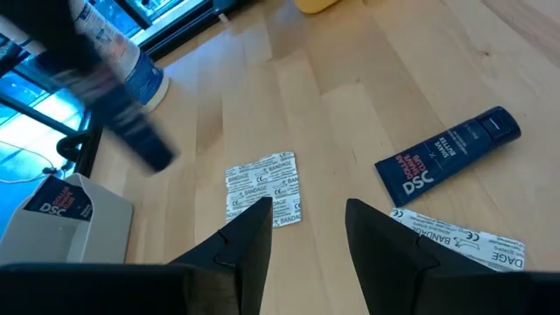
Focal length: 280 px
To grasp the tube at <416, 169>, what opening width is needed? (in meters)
0.032
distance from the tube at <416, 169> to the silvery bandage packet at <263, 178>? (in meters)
0.156
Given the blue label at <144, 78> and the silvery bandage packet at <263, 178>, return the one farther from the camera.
blue label
